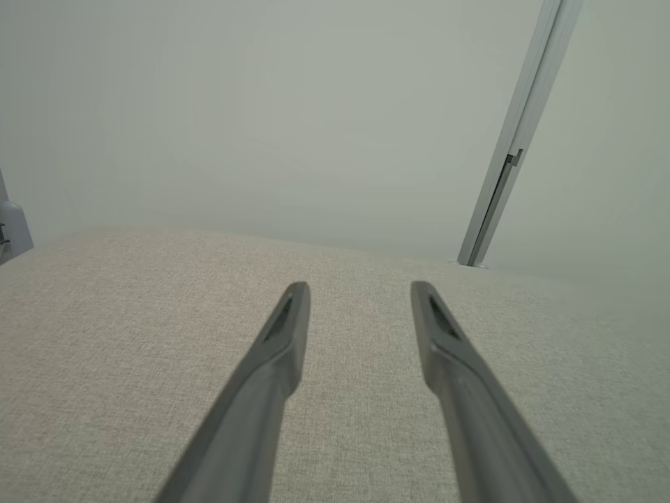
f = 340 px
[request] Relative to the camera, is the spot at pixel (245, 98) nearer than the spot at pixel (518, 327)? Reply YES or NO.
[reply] NO
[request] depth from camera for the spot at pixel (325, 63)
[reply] ~62.9 centimetres
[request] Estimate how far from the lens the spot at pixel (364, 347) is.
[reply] ~28.0 centimetres
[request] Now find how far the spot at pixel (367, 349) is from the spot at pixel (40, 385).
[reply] ~22.2 centimetres
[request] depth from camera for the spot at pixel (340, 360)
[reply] ~26.4 centimetres
